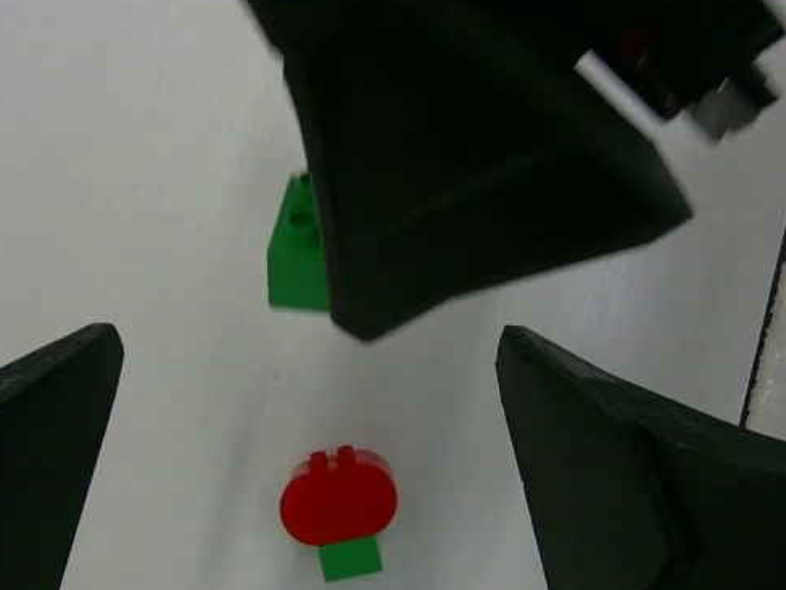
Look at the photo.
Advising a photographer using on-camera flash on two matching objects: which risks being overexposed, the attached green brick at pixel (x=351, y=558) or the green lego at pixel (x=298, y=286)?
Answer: the green lego
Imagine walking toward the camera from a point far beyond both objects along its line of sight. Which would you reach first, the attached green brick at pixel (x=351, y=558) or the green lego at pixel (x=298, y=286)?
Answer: the attached green brick
